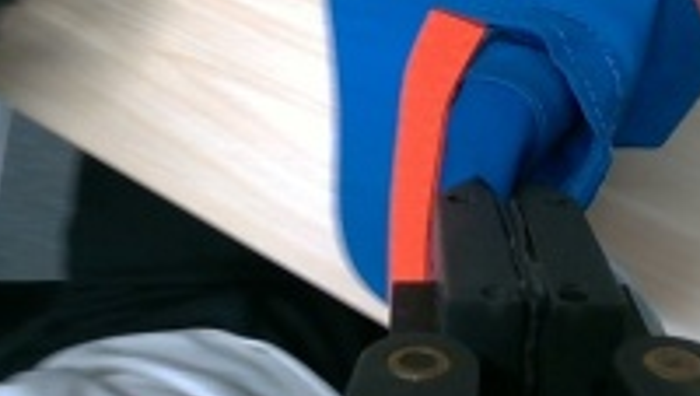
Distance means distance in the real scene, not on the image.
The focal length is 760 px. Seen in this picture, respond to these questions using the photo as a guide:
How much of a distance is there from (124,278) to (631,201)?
0.345 metres

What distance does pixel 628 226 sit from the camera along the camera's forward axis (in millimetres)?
275

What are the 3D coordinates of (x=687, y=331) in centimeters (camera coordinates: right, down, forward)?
(12.5, 4.9, 26.9)

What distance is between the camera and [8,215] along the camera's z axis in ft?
4.857

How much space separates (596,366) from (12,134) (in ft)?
4.952

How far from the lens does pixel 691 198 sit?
10.29 inches

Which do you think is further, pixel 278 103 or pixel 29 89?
pixel 29 89

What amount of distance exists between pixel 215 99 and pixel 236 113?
0.014m

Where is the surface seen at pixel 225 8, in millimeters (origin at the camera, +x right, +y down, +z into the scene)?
(-57, -89, 366)

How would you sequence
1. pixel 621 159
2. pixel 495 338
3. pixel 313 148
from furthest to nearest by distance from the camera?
pixel 313 148 > pixel 621 159 > pixel 495 338

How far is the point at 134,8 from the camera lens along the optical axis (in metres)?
0.398

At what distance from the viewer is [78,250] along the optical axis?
531mm

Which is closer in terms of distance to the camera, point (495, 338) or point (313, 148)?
point (495, 338)

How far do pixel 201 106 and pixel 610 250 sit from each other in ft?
0.687

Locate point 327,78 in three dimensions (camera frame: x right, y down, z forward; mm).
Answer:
(-9, -53, 341)

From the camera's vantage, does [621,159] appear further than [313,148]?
No

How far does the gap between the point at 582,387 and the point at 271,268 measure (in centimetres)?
41.1

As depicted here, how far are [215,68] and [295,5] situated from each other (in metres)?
0.056

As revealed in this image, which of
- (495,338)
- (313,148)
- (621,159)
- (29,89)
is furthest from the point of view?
(29,89)

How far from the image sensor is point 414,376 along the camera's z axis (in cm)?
6.9

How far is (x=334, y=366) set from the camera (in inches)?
18.06

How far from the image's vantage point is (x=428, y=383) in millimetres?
68

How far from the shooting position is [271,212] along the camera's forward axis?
36.9 cm
